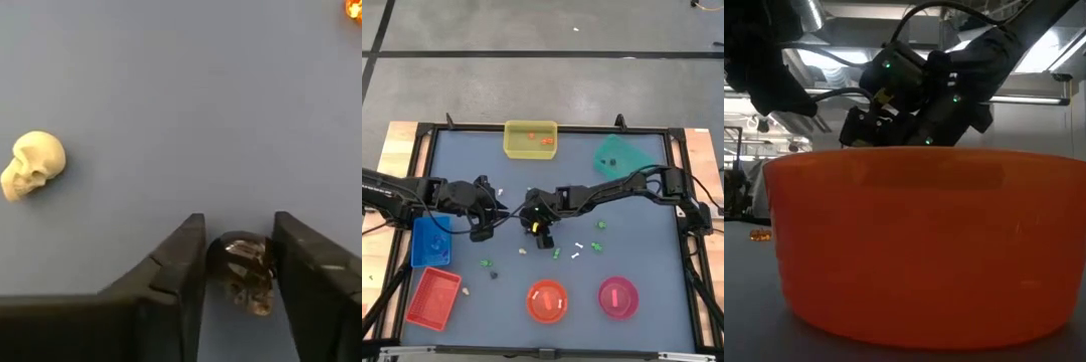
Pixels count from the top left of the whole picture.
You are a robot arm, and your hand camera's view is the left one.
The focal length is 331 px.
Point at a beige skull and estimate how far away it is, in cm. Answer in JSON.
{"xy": [34, 164], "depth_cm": 10.5}
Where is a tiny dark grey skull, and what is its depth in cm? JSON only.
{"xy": [241, 270], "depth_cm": 9.7}
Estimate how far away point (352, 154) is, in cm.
11.7
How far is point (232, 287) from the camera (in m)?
0.10
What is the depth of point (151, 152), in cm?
11.8
